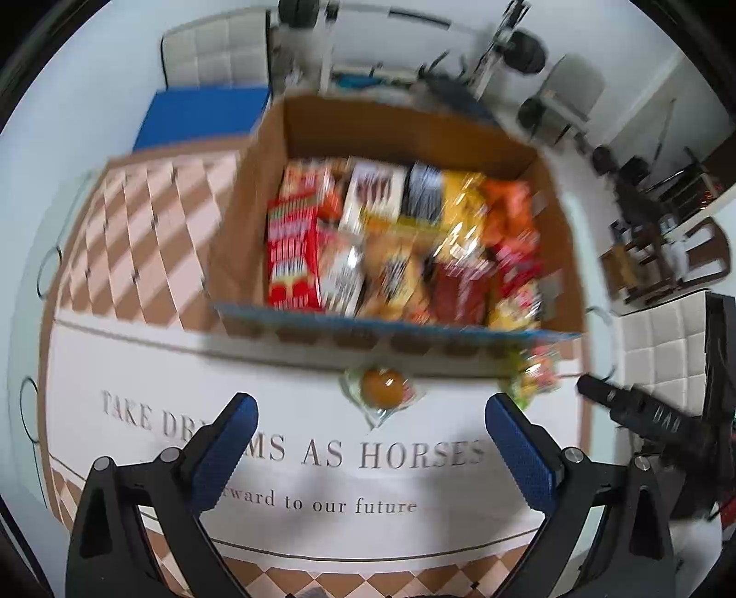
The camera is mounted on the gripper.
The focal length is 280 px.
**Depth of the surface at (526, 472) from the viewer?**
7.1 cm

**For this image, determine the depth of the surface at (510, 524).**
24.5 cm

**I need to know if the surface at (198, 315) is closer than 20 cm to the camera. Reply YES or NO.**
NO

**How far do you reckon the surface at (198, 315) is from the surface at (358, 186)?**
22.5 cm

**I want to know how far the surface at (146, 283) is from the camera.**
26.9 cm

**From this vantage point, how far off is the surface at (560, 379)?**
31.5 cm

